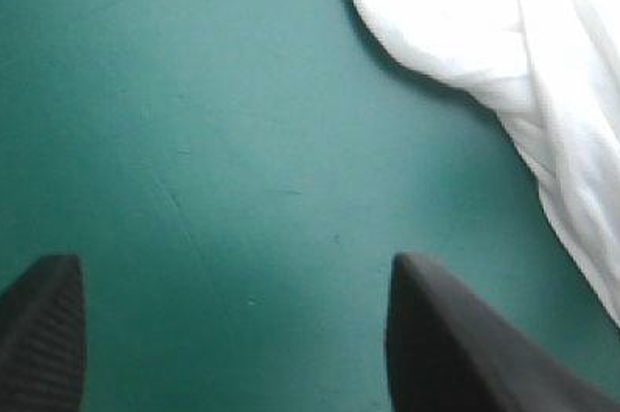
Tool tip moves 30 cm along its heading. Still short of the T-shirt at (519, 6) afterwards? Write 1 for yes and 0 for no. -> 0
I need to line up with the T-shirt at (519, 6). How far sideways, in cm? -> 11.5 to the right
